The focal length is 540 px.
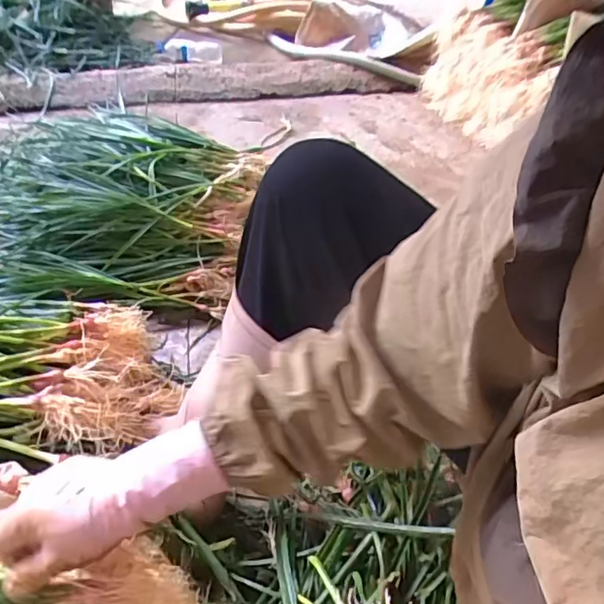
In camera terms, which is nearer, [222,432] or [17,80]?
[222,432]

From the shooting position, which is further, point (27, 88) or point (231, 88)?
point (231, 88)

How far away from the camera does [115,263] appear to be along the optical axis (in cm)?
99.6

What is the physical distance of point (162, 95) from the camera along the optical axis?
4.969 feet

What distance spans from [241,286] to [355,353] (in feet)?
0.762

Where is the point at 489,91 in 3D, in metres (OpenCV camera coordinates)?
(0.485, -0.545, 1.438)

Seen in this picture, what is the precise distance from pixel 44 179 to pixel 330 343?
83.8 cm

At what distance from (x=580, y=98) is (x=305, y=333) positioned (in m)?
0.289

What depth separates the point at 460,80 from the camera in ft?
5.017

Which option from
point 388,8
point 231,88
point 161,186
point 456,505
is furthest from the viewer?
point 388,8

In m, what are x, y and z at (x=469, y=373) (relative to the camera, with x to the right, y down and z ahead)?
(0.093, 0.040, 0.304)

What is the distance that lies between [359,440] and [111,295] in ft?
2.305

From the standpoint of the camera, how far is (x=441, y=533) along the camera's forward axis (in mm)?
556

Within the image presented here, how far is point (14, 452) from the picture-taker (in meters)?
0.626

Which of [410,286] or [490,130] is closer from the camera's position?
[410,286]

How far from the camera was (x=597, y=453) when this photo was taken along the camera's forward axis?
0.767ft

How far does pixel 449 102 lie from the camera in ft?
5.188

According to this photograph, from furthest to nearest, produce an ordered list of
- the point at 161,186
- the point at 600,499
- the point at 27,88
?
1. the point at 27,88
2. the point at 161,186
3. the point at 600,499

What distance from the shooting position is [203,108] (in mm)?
1507

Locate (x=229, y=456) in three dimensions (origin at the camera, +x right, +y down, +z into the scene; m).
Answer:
(-0.054, 0.116, 0.401)

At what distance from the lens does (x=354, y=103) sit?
1.612 metres

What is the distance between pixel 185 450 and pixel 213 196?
69.3cm

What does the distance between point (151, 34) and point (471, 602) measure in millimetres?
1752
